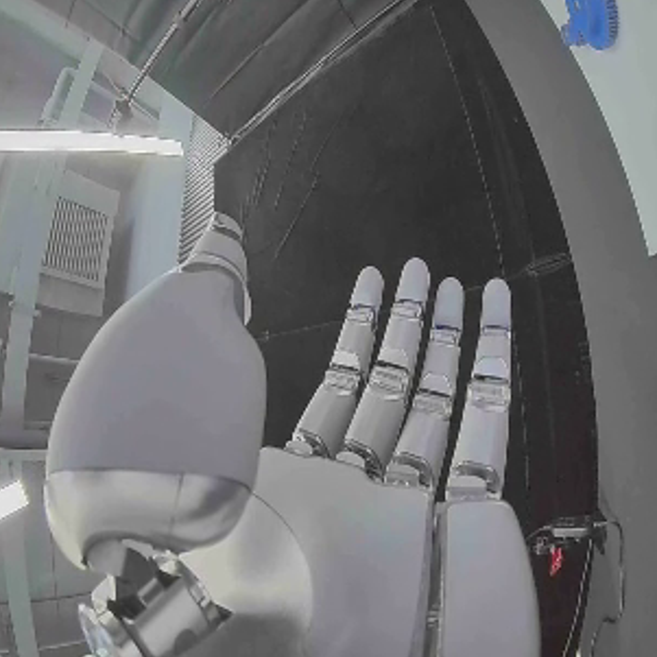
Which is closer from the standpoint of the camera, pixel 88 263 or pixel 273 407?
pixel 273 407

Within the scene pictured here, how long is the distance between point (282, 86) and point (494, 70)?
34.34 inches

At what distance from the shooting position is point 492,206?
0.67 metres

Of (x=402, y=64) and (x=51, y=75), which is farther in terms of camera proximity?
(x=51, y=75)

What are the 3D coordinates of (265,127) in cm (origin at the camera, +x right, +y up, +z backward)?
(-24.1, 65.0, -107.5)

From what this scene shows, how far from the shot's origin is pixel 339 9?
33.63 inches

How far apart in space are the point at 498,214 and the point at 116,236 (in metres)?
2.32

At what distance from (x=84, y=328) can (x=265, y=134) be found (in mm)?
1633

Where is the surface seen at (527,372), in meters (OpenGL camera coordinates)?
(0.470, -0.092, -0.636)

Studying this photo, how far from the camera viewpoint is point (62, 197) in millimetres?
1416

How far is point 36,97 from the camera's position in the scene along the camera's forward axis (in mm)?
1216

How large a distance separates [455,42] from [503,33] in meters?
0.44

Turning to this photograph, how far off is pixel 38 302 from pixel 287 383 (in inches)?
68.29

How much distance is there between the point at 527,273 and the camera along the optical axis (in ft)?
2.09

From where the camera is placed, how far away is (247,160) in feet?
3.66

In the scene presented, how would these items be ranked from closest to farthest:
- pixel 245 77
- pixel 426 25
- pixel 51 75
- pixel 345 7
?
pixel 426 25 → pixel 345 7 → pixel 245 77 → pixel 51 75

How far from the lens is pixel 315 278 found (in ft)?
3.01

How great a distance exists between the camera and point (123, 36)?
0.76 meters

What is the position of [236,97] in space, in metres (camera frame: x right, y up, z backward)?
(-0.393, 0.839, -1.138)

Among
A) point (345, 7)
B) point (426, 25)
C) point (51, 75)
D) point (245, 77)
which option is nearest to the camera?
point (426, 25)

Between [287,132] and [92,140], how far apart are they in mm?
1018

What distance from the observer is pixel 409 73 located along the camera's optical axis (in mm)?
755

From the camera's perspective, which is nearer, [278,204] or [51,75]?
[278,204]
